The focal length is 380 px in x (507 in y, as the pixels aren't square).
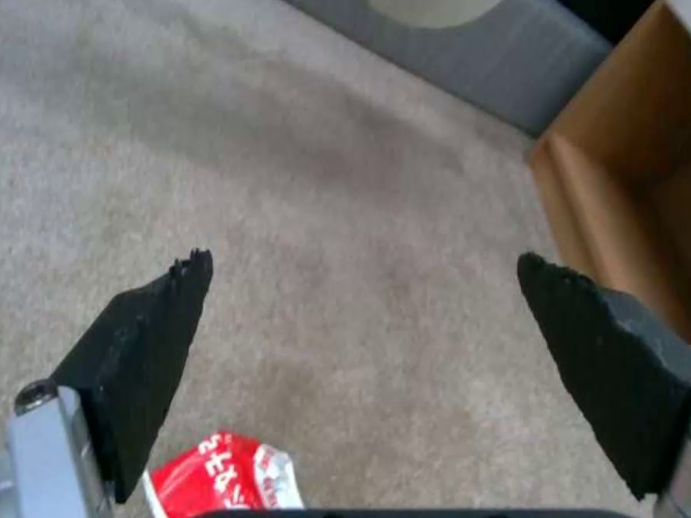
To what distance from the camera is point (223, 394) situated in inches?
12.60

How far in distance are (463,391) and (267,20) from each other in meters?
0.501

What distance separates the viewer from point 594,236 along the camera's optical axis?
0.629 metres

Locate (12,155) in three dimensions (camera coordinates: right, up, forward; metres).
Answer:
(-0.296, 0.069, 0.325)

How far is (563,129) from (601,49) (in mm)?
130

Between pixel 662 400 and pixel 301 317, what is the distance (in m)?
0.332

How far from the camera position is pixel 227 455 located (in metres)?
0.278

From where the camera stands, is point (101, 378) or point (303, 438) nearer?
point (101, 378)

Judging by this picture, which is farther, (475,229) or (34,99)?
(475,229)

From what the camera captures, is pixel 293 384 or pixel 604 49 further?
pixel 604 49

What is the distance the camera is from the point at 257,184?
1.441 feet

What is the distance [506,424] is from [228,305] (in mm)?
340

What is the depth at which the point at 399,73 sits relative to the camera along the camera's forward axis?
2.335 ft

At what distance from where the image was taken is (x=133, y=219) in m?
0.350

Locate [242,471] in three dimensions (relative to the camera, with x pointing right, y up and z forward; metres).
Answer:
(-0.077, -0.118, 0.273)

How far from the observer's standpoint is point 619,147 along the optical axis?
0.767 metres

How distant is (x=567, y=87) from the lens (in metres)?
0.776
